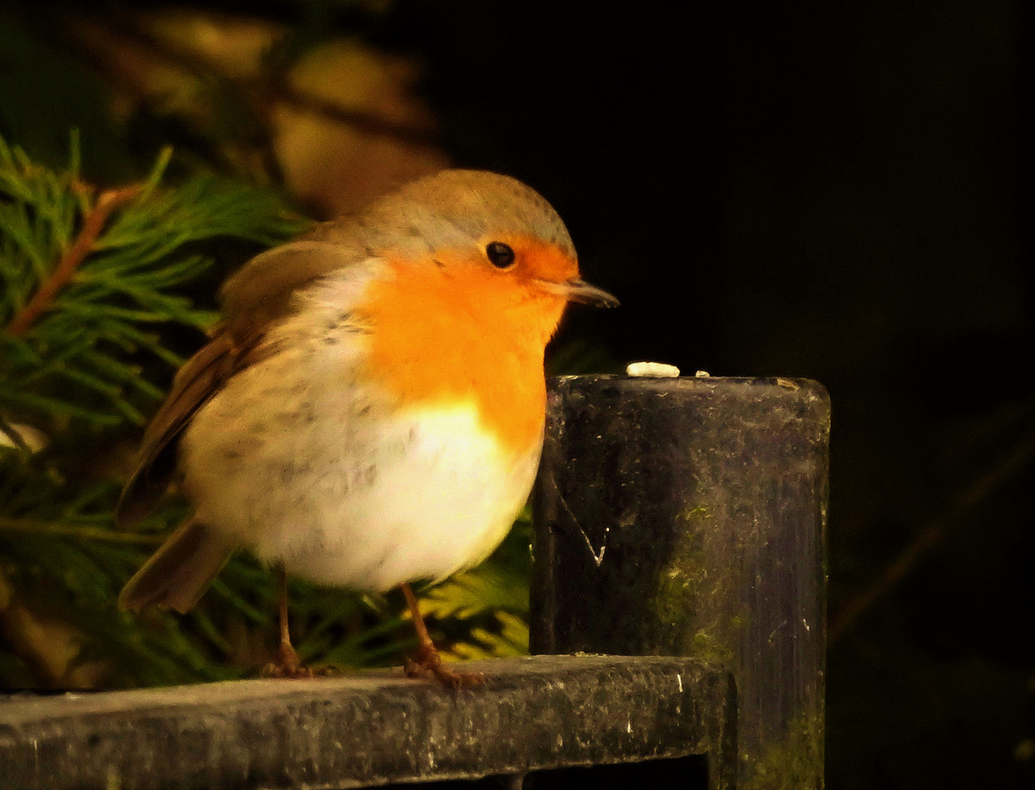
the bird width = 2.8in
